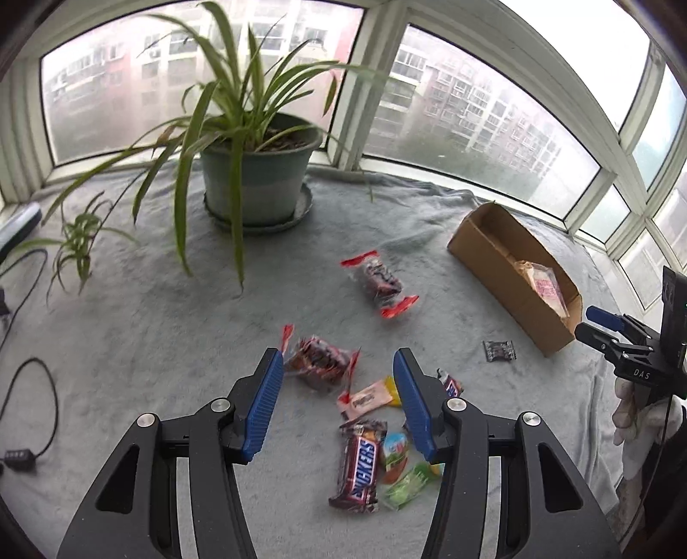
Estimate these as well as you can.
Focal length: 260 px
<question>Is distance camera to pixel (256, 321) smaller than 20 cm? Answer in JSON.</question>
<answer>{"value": false}</answer>
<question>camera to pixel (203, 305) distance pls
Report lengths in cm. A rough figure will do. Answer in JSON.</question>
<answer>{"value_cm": 23}</answer>
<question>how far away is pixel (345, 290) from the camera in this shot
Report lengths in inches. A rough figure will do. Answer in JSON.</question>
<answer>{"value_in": 11}</answer>
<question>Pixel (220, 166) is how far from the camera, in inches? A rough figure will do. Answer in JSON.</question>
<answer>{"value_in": 9}</answer>
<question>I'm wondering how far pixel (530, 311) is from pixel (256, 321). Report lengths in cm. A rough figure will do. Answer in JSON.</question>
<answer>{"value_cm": 35}</answer>
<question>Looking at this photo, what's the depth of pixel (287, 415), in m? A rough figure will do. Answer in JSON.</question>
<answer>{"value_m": 0.19}</answer>
